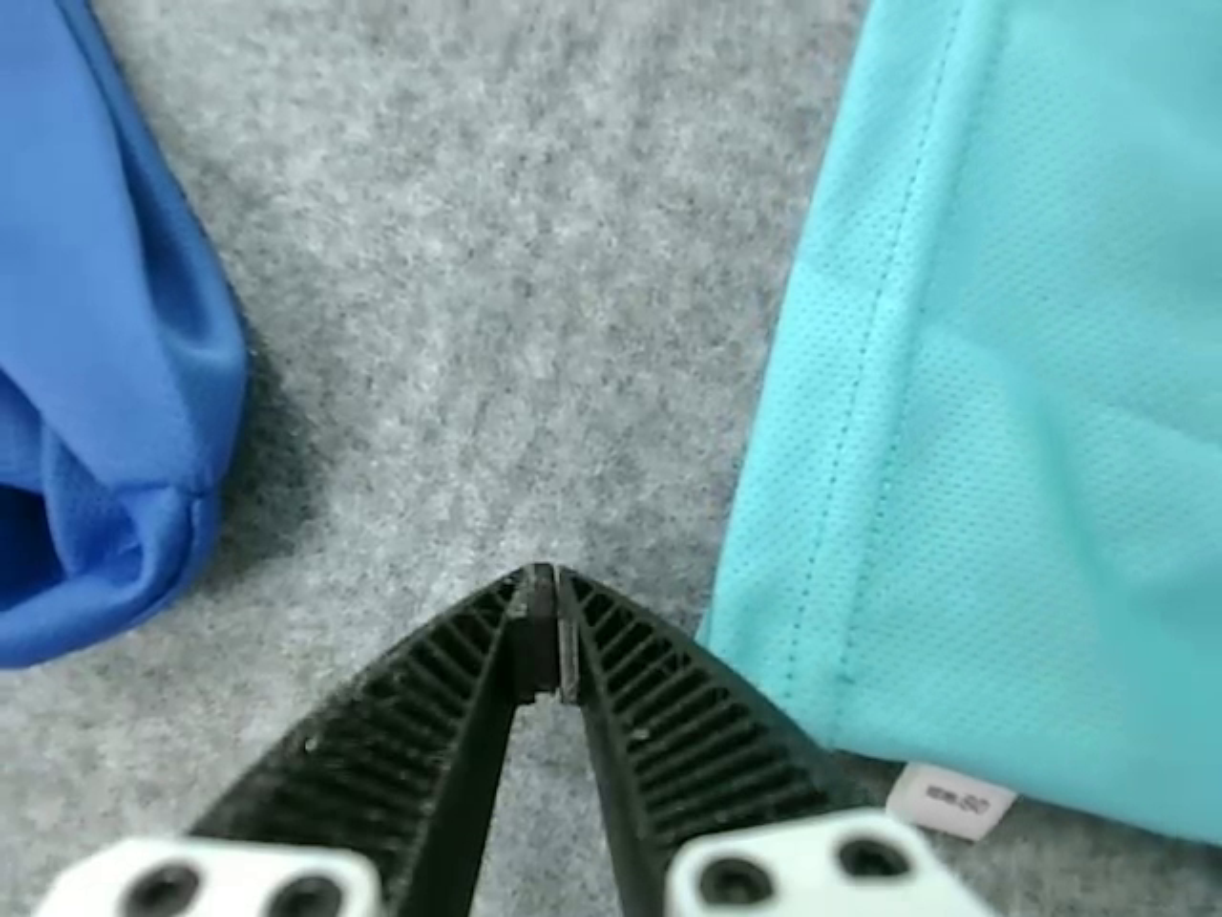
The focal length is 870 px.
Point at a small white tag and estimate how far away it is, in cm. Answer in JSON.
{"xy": [951, 795], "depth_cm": 12.6}
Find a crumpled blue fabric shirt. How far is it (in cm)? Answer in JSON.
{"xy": [94, 383], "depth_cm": 11.5}
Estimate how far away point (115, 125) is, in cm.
13.4
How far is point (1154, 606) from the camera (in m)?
0.12
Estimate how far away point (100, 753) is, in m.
0.15
